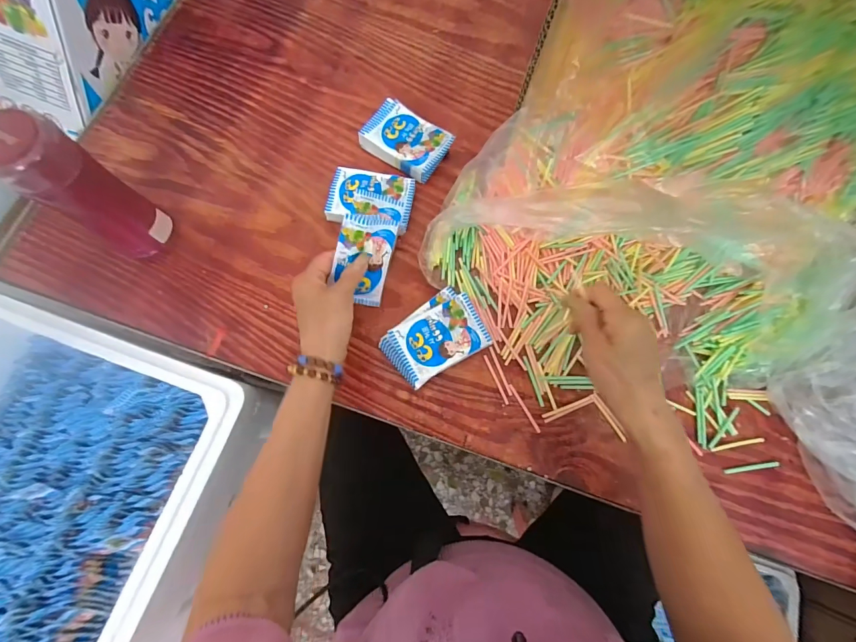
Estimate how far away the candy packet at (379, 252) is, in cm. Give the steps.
Edge pixels: (377, 215), (355, 303)
Physical span: about 9.9 cm
Span in pixels = sqrt((377 - 355)^2 + (303 - 215)^2) = 91 px
Focal length: about 380 px
Distance = focal length * physical span / span in pixels = 380 * 9.9 / 91 = 41.3 cm
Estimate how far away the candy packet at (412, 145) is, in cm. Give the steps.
Edge pixels: (368, 119), (440, 163)
Physical span: about 11.4 cm
Span in pixels = sqrt((440 - 368)^2 + (163 - 119)^2) = 84 px
Distance = focal length * physical span / span in pixels = 380 * 11.4 / 84 = 51.6 cm
